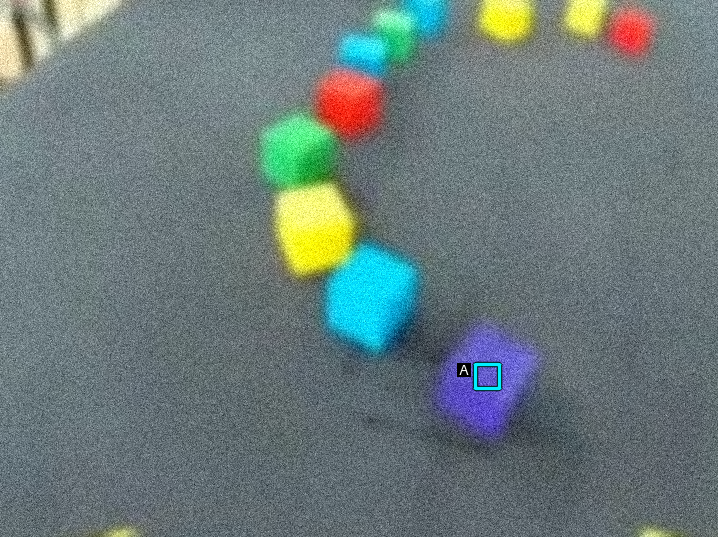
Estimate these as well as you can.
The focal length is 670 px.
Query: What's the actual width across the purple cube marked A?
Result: 3.3cm
